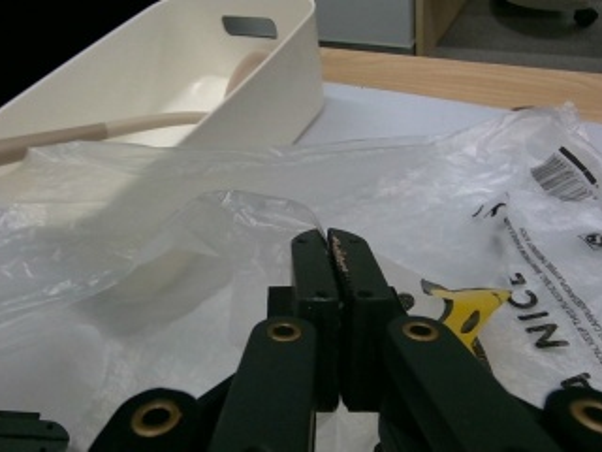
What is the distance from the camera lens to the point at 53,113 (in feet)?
1.18

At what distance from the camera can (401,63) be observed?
0.44 m

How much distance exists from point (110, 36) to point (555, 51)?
1460 millimetres

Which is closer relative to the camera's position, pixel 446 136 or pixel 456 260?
pixel 456 260

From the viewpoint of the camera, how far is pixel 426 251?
0.874 feet

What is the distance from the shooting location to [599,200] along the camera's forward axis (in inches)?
10.03

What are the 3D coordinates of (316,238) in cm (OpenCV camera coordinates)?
(0.4, 0.3, 11.1)

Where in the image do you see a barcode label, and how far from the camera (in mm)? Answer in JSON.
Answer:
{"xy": [563, 172], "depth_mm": 269}

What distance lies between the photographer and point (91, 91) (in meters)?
0.38

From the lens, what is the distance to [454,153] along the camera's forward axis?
30.6 centimetres

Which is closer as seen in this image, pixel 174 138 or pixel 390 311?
pixel 390 311

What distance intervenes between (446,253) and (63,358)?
0.867 ft

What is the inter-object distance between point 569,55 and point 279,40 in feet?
4.41

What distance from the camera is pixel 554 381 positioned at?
204mm

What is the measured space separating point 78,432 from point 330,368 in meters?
0.23

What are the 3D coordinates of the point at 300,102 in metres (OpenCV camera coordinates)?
(-0.001, -0.101, 0.336)

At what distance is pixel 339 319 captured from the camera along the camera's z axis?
0.250ft

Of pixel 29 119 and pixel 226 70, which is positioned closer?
pixel 29 119
